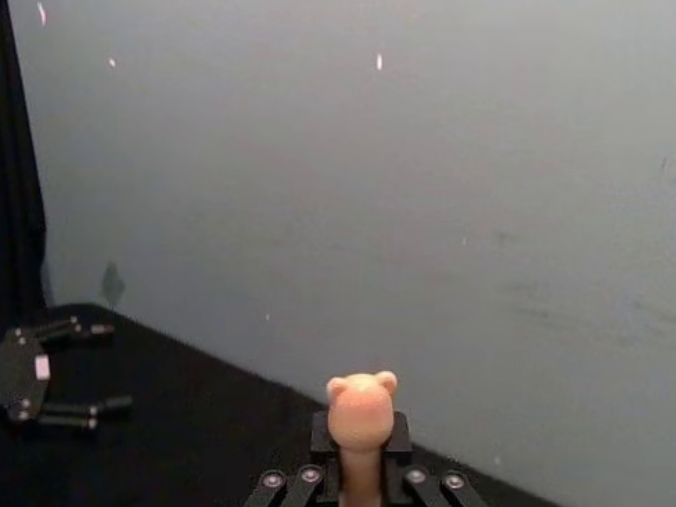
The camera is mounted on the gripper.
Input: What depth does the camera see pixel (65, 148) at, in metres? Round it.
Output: 0.86 metres
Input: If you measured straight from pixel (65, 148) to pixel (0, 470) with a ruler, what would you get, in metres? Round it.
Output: 0.53 metres
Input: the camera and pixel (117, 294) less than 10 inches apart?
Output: Nope
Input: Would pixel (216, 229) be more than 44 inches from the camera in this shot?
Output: Nope
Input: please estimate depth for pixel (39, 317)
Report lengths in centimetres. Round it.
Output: 82 centimetres
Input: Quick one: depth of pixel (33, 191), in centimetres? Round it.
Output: 92 centimetres
